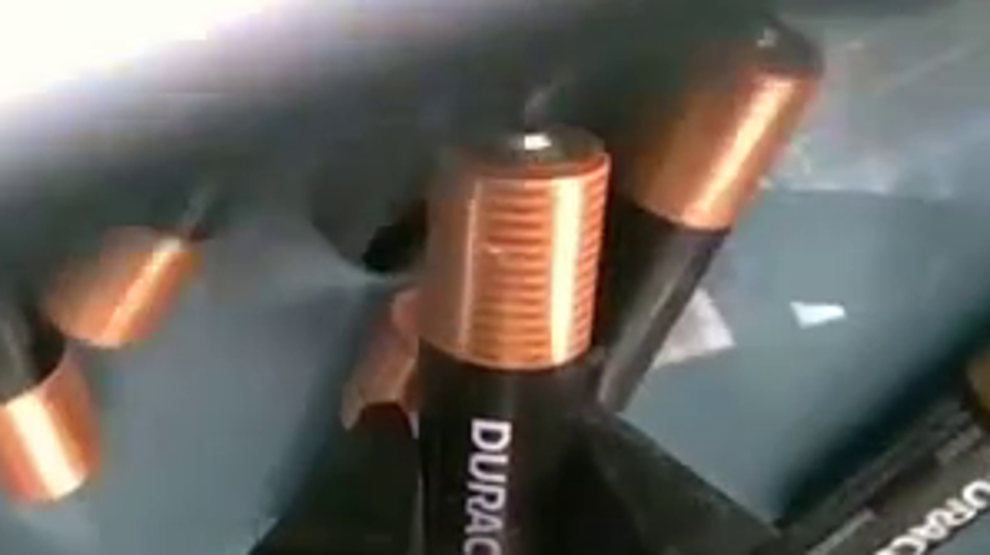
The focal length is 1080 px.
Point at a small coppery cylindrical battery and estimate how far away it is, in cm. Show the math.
Location: (523, 184)
Endpoints: (420, 382), (579, 399)
Size in the image = √((579 − 420)² + (399 − 382)²) = 160 px
Actual size ≈ 1.4 cm
Depth = focal length × actual size / size in the image = 1080 × 1.4 / 160 = 9.4 cm
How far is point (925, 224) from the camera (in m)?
0.11
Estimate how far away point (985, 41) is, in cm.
9.8
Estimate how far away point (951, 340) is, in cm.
12.1
